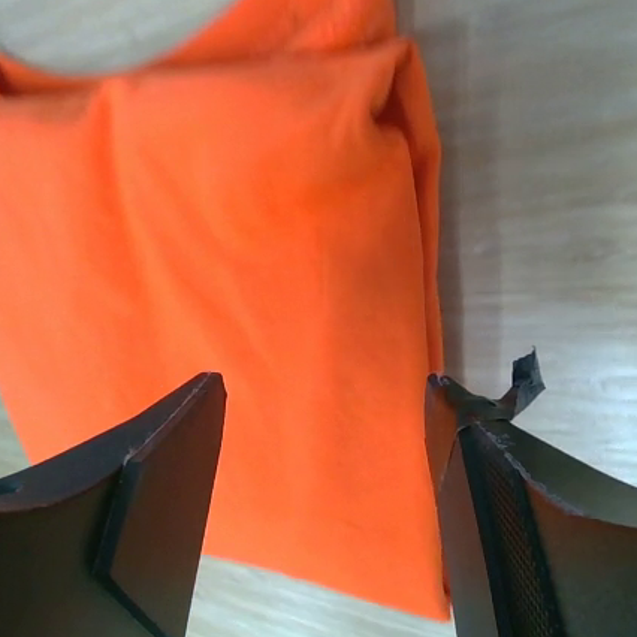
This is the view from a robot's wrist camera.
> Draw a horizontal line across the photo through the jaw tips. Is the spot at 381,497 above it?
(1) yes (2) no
(2)
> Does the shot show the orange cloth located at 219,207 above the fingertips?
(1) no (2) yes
(2)
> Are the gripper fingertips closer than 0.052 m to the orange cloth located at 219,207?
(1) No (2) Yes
(1)
